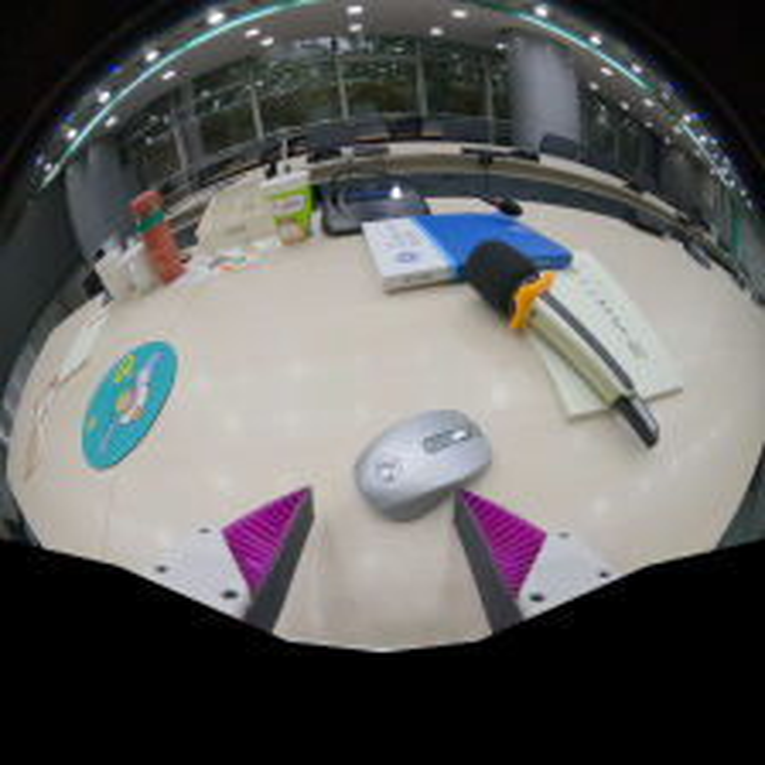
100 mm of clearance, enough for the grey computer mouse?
Yes.
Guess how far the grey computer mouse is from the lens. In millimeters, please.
Approximately 187 mm.
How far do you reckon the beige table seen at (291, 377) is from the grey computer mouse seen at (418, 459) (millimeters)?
Approximately 159 mm.
